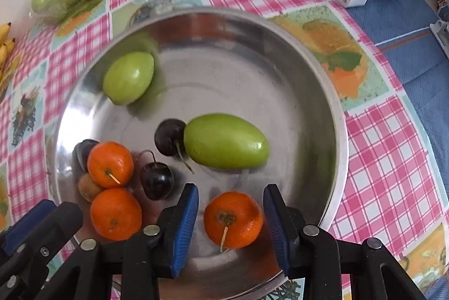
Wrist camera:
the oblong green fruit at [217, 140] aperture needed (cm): 3
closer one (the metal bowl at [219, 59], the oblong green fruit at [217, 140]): oblong green fruit
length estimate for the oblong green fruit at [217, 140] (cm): 5
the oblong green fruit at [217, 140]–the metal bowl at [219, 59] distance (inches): 3
